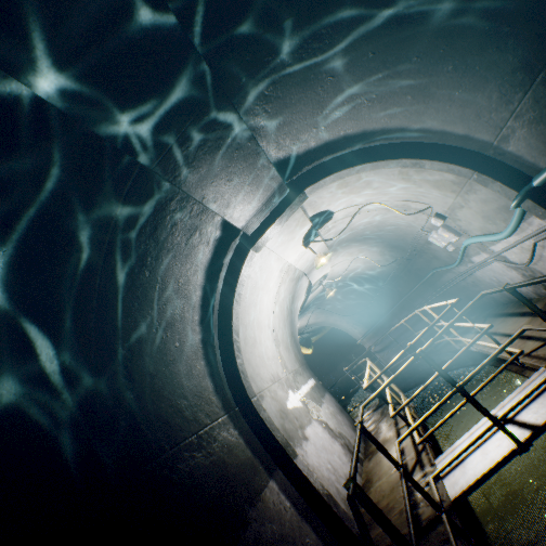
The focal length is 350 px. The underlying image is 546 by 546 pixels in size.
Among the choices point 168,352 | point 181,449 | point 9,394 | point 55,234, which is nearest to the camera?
point 9,394

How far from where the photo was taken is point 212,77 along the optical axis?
2.52 meters

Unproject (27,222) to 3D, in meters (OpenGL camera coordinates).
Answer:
(-1.49, 0.30, -2.10)

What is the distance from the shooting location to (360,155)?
4.54 meters

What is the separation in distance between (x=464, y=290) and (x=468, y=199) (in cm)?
467

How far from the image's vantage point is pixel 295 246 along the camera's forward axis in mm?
6545

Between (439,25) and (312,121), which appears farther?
(312,121)

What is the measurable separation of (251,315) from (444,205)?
382 centimetres

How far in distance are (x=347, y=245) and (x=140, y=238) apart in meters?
7.22

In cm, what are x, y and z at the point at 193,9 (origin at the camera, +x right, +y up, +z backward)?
(-48, 159, -218)

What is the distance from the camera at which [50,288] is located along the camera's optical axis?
2.30 metres

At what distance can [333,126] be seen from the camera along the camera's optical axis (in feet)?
12.9

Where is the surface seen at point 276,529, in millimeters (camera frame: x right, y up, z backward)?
(38, -2601, -3383)

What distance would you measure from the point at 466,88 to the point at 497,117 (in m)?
0.50

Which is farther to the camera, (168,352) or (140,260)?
(168,352)

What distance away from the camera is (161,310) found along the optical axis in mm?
3526

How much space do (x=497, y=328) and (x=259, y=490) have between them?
19.3 ft

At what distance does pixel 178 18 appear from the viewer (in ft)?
7.13

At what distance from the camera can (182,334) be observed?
388cm

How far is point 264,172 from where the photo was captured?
392 cm

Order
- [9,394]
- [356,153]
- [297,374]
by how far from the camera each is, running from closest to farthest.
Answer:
[9,394] → [356,153] → [297,374]

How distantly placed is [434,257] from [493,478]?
5364 millimetres

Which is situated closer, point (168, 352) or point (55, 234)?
point (55, 234)
